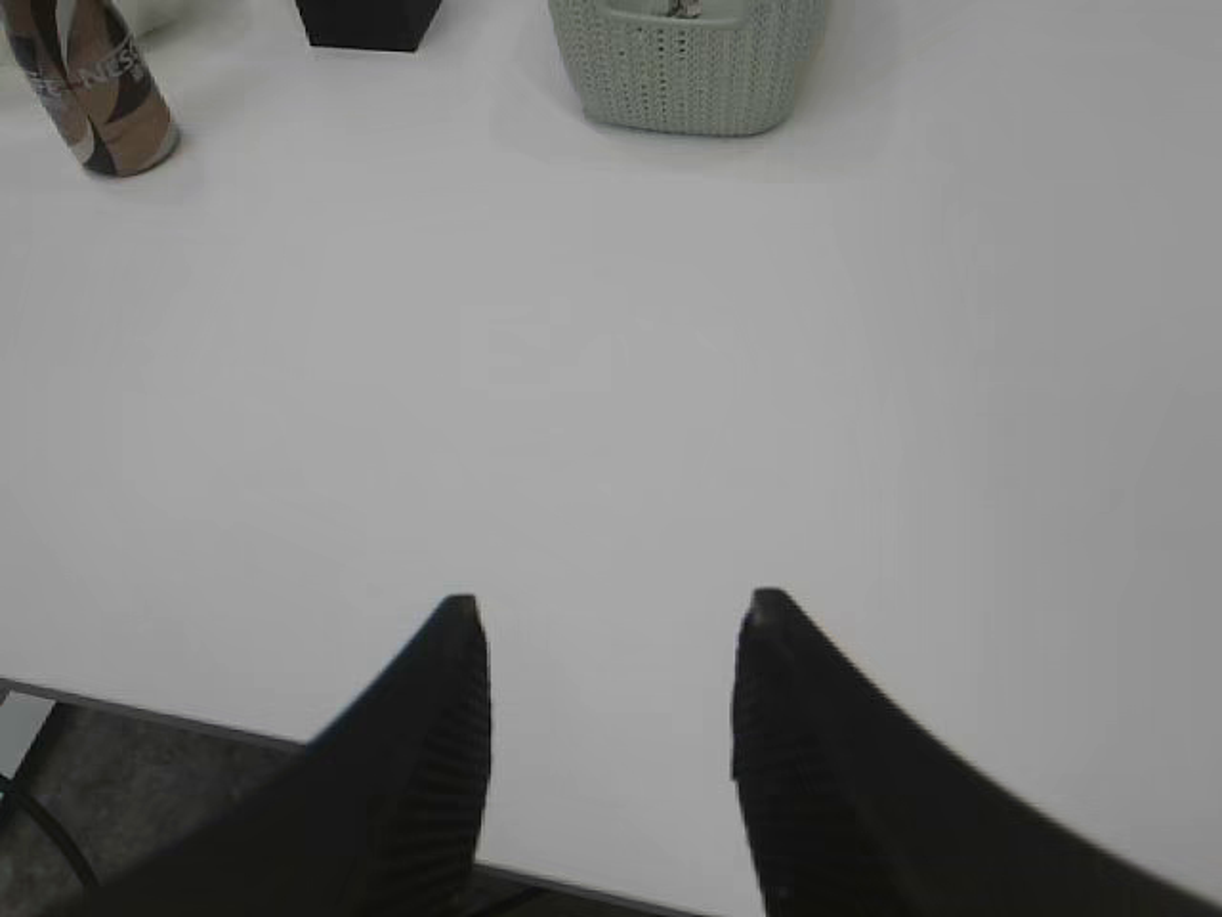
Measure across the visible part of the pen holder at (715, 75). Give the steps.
True span ≈ 12.5 cm
Edge pixels: (566, 67), (799, 67)
Span in pixels = 799 - 566 = 233 px
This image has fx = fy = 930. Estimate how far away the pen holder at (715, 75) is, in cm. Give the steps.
Distance = focal length · true span / span in pixels = 930 · 12.5 / 233 = 49.9 cm
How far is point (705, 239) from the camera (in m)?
0.481
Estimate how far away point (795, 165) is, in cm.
51.1
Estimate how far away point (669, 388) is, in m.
0.424
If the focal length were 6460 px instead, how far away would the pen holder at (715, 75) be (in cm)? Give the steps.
Distance = focal length · true span / span in pixels = 6460 · 12.5 / 233 = 346.6 cm
